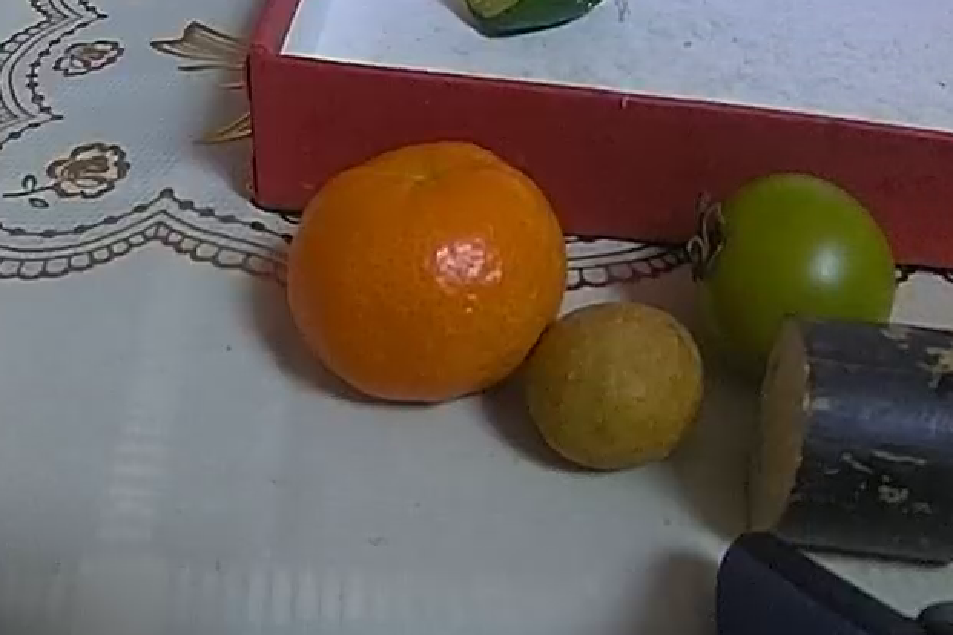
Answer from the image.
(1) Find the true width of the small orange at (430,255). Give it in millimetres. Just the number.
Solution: 43
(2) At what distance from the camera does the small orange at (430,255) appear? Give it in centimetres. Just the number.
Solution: 16.7
